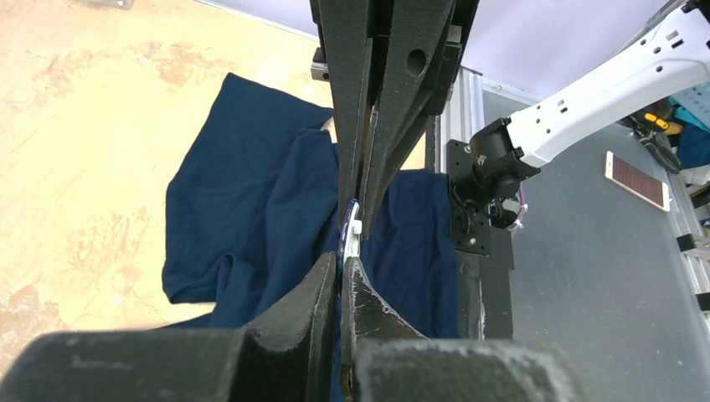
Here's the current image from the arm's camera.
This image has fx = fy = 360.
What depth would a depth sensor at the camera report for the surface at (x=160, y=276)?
40.5 cm
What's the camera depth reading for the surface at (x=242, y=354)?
3.6 cm
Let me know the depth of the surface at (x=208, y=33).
57.5 cm
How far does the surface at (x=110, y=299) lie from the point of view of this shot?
38.1 cm
